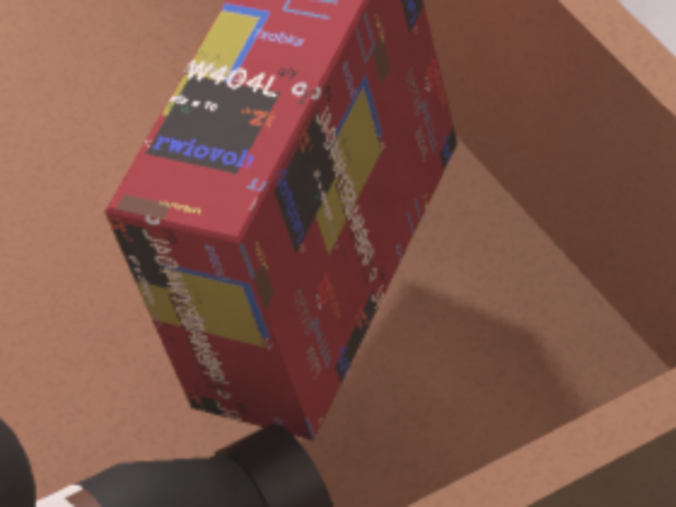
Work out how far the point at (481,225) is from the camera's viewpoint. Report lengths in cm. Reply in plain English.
The estimated depth of the point at (481,225) from the camera is 57.7cm.
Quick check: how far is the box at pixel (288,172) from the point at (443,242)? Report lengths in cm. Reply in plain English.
Between the box at pixel (288,172) and the point at (443,242), the distance is 12.3cm.
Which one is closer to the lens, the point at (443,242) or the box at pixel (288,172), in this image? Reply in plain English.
Comparing the point at (443,242) with the box at pixel (288,172), the nearer to the camera is the box at pixel (288,172).
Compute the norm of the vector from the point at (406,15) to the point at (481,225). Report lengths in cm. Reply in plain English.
In the real scene, the point at (406,15) and the point at (481,225) are separated by 9.5cm, point to point.
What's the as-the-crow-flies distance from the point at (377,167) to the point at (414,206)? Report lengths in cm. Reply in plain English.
The segment joining the point at (377,167) and the point at (414,206) has a length of 2.7cm.
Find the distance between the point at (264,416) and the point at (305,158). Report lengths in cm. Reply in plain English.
The actual distance between the point at (264,416) and the point at (305,158) is close to 6.4cm.
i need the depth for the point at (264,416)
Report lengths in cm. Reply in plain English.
From where the picture was taken, the point at (264,416) is about 49.7cm away.
